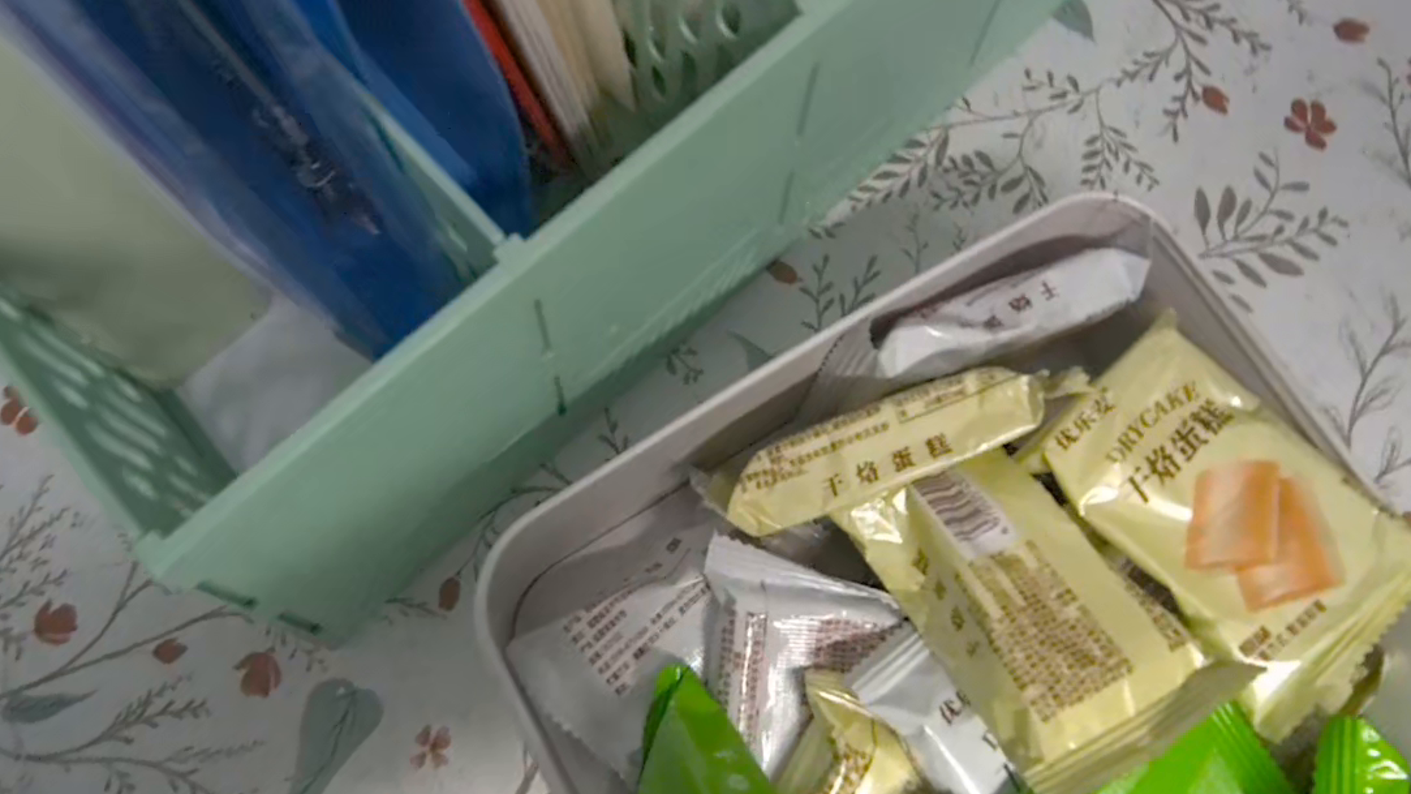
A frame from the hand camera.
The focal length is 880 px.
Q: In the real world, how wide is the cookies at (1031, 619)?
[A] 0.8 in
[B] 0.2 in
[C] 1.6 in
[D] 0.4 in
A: C
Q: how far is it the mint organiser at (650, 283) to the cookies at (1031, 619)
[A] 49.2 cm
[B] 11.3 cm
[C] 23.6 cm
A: B
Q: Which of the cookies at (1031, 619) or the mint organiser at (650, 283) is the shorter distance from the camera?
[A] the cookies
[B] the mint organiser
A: A
